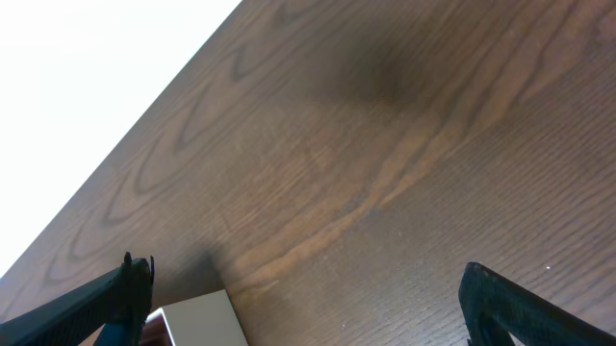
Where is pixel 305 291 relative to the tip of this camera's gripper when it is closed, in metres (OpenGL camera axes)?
(0.001, -0.092, -0.235)

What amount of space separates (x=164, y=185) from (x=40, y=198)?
0.870 ft

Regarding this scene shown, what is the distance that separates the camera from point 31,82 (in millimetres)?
377

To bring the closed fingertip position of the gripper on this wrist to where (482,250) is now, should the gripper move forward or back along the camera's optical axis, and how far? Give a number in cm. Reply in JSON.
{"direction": "forward", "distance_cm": 16.5}

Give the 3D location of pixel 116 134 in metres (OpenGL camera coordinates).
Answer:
(-0.310, 0.062, -0.511)

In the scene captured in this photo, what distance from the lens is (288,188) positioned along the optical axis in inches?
14.11

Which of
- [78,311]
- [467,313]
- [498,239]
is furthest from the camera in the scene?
[498,239]

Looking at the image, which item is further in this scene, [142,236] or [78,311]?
[142,236]

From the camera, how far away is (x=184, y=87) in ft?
1.538

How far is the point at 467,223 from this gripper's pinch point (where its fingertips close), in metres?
0.223

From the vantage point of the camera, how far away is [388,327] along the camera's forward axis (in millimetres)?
286

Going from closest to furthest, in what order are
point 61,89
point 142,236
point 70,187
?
point 61,89
point 142,236
point 70,187

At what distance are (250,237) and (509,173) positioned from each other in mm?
273

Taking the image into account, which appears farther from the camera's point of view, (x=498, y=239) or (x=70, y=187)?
(x=70, y=187)

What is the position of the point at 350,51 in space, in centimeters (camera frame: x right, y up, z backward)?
(5.1, 13.4, -34.6)

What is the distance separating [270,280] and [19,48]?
381 mm

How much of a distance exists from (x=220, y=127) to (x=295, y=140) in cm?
12.1

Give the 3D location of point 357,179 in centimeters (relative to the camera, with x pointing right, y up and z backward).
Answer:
(5.4, -0.8, -32.1)

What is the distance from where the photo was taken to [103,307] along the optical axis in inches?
2.93

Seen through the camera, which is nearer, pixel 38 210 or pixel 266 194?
pixel 266 194

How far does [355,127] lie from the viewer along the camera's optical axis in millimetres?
330

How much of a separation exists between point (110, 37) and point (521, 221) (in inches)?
19.03

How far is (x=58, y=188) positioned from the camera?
1.773ft

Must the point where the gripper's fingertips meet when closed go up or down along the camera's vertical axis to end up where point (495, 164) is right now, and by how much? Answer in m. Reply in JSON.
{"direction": "up", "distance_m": 0.041}

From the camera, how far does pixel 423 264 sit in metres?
0.280

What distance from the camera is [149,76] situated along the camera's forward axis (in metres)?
0.456

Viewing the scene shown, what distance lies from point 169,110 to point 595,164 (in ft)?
1.638
